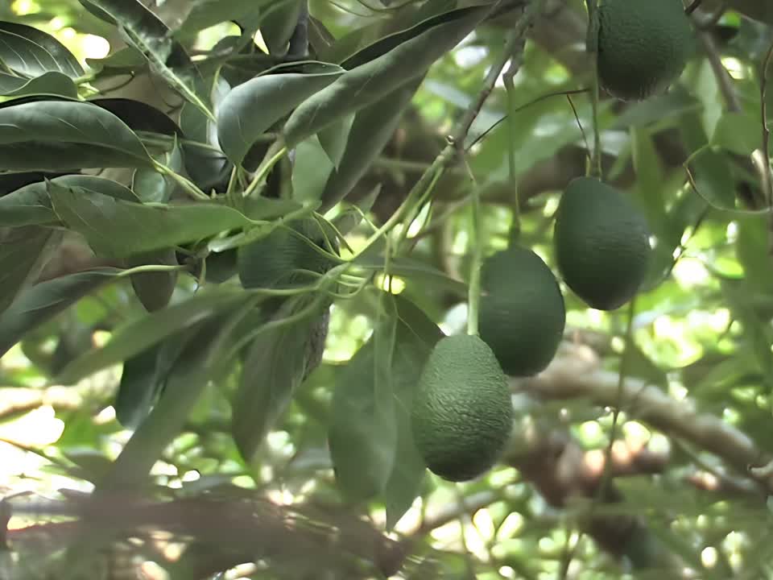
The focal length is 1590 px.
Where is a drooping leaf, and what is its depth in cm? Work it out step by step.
Pixel: (138, 221)
Edge pixels: (58, 215), (247, 225)
Span in pixels = √((247 - 58)² + (225 - 215)²) = 189 px
True span ≈ 12.1 cm
Depth = focal length · true span / span in pixels = 1590 · 12.1 / 189 = 101.8 cm
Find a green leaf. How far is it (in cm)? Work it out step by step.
Pixel: (380, 410)
Edge pixels: (386, 525), (399, 296)
Span in pixels = √((399 - 386)² + (525 - 296)²) = 229 px
True span ≈ 16.7 cm
Depth = focal length · true span / span in pixels = 1590 · 16.7 / 229 = 116.0 cm
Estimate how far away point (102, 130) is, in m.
1.07
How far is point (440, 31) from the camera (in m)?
1.05
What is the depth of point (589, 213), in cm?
118.2
